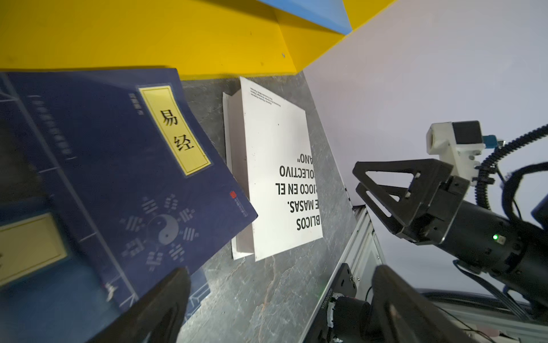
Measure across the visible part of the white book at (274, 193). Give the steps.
Actual size ~ 22.0 cm
Edge pixels: (267, 89), (278, 252)
Apparent size = sqrt((278 - 267)**2 + (252 - 89)**2) = 163 px
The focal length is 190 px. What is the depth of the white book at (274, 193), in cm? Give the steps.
Depth = focal length * actual size / apparent size = 190 * 22.0 / 163 = 25.6 cm
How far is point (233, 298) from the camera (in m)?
0.233
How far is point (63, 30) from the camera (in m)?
0.166
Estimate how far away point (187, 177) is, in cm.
19.7
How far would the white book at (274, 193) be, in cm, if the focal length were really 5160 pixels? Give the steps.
Depth = focal length * actual size / apparent size = 5160 * 22.0 / 163 = 696.4 cm
